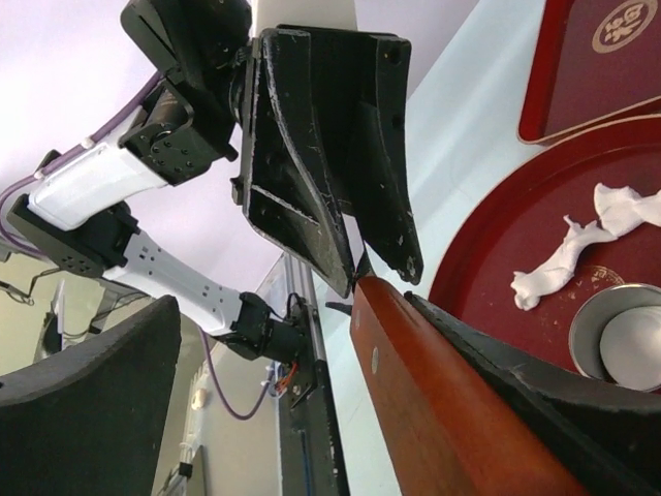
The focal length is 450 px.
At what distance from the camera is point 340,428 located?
562 millimetres

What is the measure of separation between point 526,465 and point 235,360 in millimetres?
982

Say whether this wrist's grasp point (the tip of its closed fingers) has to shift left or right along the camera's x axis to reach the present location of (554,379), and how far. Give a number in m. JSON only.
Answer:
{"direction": "right", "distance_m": 0.053}

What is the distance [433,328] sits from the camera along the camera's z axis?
115 millimetres

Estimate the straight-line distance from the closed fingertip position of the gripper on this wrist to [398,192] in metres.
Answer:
0.097

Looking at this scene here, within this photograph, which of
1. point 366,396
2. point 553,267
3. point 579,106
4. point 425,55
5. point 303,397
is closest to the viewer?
point 553,267

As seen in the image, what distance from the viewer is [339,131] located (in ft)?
0.801

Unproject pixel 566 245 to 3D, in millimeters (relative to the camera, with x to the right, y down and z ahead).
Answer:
(190, -2, 376)

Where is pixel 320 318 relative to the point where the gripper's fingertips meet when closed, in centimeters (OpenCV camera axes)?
(-0.4, 9.8, 57.8)

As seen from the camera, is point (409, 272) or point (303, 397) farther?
point (303, 397)

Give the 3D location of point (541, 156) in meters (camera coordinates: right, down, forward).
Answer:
(0.194, -0.084, 0.427)

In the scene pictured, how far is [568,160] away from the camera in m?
0.422

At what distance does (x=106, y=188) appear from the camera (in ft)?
1.310

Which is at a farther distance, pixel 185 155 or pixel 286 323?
pixel 286 323

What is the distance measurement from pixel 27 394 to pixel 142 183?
355 mm

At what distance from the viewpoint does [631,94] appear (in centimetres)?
40.2

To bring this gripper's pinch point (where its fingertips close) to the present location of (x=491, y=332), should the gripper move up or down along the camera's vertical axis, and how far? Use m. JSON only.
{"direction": "down", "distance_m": 0.060}

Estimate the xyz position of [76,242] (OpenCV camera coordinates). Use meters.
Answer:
(-0.284, -0.006, 0.472)

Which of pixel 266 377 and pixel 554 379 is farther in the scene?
pixel 266 377

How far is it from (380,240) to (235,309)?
0.463 metres

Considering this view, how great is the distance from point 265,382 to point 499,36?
65.1 centimetres

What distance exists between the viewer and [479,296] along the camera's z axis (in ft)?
1.488

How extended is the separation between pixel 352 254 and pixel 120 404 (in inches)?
5.25

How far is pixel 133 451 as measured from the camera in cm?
9.9

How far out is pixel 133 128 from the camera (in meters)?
0.350

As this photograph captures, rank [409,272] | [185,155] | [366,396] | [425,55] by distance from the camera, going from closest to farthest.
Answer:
[409,272]
[185,155]
[366,396]
[425,55]

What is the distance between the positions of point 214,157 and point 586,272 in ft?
1.002
